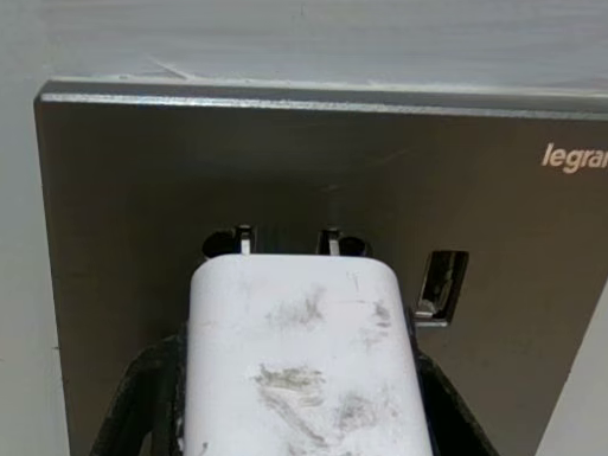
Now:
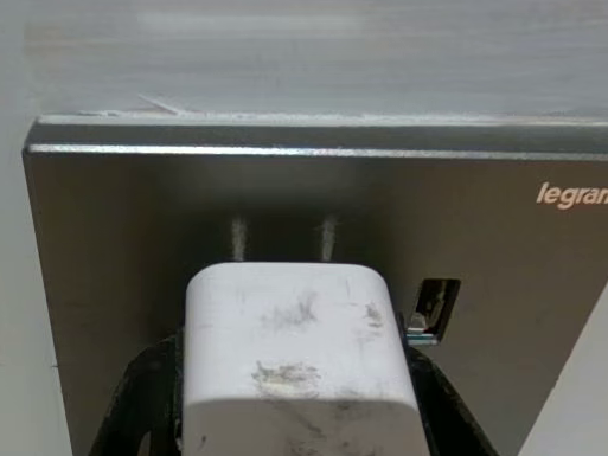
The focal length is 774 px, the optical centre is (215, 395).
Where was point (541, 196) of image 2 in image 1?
[546, 158]
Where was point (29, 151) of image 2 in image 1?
[40, 102]
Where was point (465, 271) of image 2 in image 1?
[473, 246]
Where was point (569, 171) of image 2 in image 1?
[573, 131]
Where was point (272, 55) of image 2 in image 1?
[280, 19]
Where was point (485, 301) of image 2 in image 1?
[493, 280]
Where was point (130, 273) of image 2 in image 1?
[137, 241]
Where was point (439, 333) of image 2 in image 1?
[447, 316]
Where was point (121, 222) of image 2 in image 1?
[129, 182]
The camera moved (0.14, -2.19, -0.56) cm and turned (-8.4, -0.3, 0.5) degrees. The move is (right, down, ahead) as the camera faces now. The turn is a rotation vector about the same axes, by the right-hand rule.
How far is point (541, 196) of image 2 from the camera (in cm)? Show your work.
Same point in image 1: (546, 158)
Lens distortion: small
With the camera's turn undone = (546, 158) rotated by (8.4, 0.3, -0.5) degrees = (568, 23)
Shift in y = 23 - 196 = -173 px
Pixels from centre = 23 - 395 = -372 px
Depth = (focal length × move down - pixels from centre × move ahead) / shift = (774 × (-2.19) - (-372) × (-0.56)) / (-173) = (-1695.06 - 208.32) / (-173) = -1903.38 / (-173) = 11.0 cm
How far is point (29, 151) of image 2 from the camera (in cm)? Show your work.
Same point in image 1: (40, 102)
Lens distortion: small
With the camera's turn undone = (40, 102) rotated by (8.4, 0.3, -0.5) degrees = (29, -34)
Shift in y = -34 - 151 = -185 px
Pixels from centre = -34 - 395 = -429 px
Depth = (focal length × move down - pixels from centre × move ahead) / shift = (774 × (-2.19) - (-429) × (-0.56)) / (-185) = (-1695.06 - 240.24) / (-185) = -1935.3 / (-185) = 10.5 cm
